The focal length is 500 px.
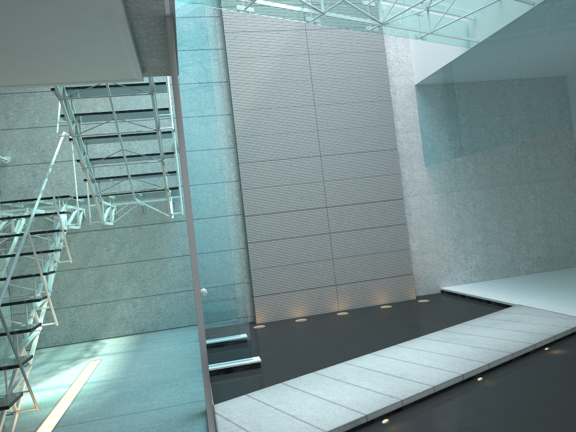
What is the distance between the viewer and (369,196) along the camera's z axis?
20.0 feet

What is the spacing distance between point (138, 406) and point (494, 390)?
219 centimetres

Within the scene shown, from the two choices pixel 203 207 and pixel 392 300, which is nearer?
pixel 203 207

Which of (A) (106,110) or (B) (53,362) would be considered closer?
(B) (53,362)

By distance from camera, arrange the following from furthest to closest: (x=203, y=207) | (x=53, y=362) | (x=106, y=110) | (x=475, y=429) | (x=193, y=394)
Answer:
(x=106, y=110), (x=53, y=362), (x=203, y=207), (x=193, y=394), (x=475, y=429)

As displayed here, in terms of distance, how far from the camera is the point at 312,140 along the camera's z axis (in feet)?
19.6

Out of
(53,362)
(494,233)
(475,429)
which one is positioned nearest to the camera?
(475,429)

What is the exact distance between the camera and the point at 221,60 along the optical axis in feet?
19.8

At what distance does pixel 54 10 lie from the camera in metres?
1.99

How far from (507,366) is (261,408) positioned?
1.67 m

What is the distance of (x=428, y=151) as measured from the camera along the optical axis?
20.8 ft

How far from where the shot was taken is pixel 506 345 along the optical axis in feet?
11.8

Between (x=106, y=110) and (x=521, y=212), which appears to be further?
(x=521, y=212)

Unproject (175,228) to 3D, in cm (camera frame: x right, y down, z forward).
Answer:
(-131, 34, 577)

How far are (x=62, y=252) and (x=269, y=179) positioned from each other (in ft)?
8.04

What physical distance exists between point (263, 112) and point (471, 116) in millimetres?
2322

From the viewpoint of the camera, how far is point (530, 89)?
4415 millimetres

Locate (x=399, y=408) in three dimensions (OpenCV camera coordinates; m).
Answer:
(0.62, 1.17, 2.79)

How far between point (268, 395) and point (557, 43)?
3.53 metres

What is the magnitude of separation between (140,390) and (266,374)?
91 cm

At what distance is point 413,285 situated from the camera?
6.12 meters

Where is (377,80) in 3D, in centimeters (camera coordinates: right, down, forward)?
(111, -148, 621)

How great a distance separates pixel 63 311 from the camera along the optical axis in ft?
18.0
